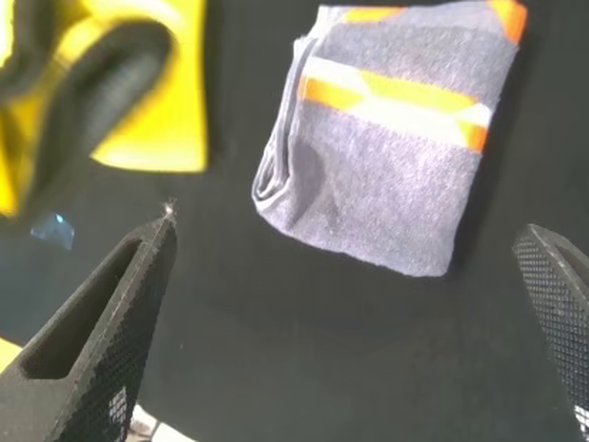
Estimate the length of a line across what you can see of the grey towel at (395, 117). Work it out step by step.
Physical size ~ 15.6 cm
Opposite edges: (285, 83), (483, 144)
Apparent size = sqrt((483 - 285)**2 + (144 - 83)**2) = 207 px
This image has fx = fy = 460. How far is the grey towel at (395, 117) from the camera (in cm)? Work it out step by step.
Depth = focal length * physical size / apparent size = 460 * 15.6 / 207 = 34.7 cm
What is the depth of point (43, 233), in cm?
51.7
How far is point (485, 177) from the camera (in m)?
0.36
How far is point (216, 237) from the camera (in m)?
0.45
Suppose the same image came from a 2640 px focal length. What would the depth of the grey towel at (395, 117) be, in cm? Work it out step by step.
Depth = focal length * physical size / apparent size = 2640 * 15.6 / 207 = 199.0 cm
